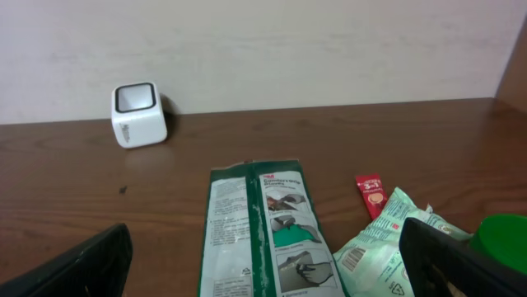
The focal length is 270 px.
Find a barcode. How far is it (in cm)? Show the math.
Pixel: (356, 254)
Edges: (347, 267), (359, 247)
Span in the image = sqrt((359 - 347)^2 + (267 - 247)^2) = 23 px
Actual span ≈ 2.3 cm
Distance from the camera = focal length * actual span / span in the image = 270 * 2.3 / 23 = 27.0 cm
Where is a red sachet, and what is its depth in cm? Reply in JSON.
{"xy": [368, 181], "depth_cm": 36.2}
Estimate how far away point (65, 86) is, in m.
0.579
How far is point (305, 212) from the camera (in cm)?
30.9
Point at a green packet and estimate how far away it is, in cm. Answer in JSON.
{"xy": [268, 259], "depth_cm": 25.8}
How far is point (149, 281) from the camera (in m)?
0.262
